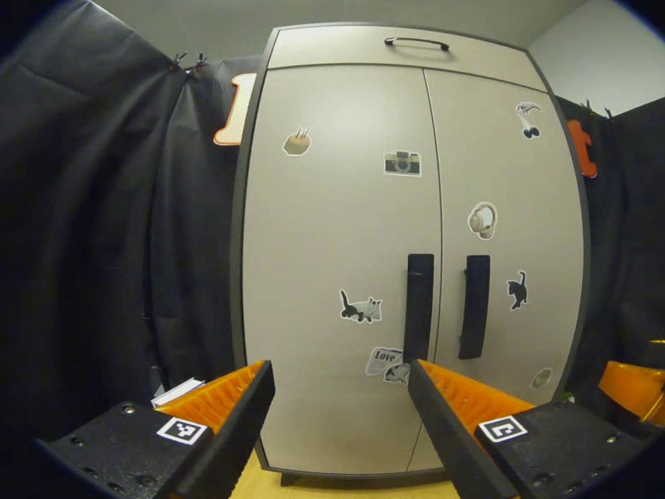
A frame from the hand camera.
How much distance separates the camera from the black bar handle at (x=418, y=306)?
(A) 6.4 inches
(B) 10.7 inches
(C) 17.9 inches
B
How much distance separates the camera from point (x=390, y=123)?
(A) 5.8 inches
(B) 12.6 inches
B
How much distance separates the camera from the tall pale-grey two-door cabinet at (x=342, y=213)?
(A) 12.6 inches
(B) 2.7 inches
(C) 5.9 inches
A
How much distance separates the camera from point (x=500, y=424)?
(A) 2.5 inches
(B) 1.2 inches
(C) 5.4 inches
A
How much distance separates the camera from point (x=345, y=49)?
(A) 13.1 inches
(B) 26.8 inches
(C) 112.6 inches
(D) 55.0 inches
A
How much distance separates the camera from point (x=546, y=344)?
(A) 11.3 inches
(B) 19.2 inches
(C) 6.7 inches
A
